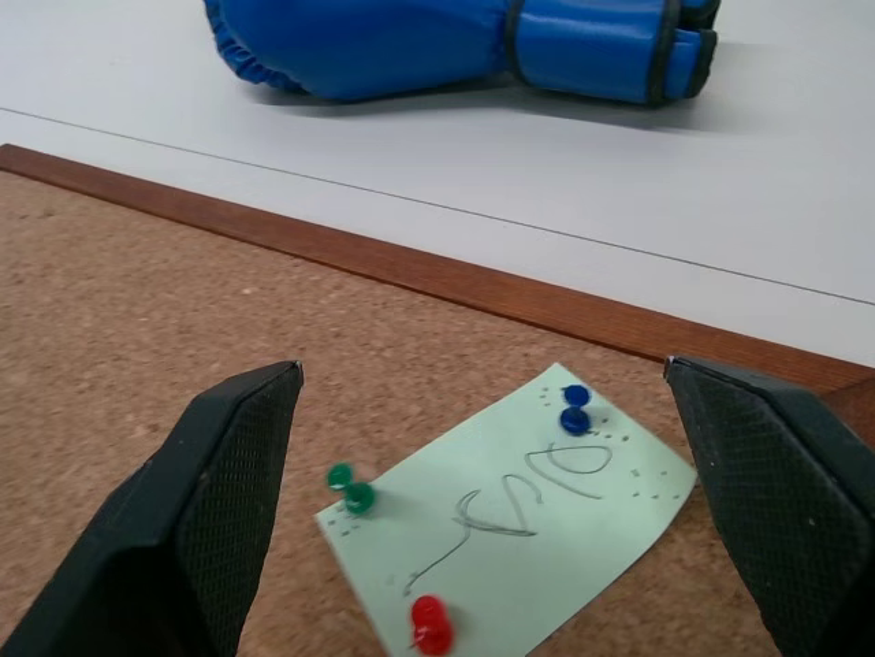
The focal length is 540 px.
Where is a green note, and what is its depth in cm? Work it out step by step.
Location: (546, 507)
Edges: (356, 594), (671, 450)
Apparent size = √((671 − 356)² + (594 − 450)²) = 346 px
Physical size ≈ 8.1 cm
Depth = focal length × physical size / apparent size = 540 × 8.1 / 346 = 12.6 cm
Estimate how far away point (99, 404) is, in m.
0.155
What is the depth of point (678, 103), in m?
0.270
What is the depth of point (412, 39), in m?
0.259
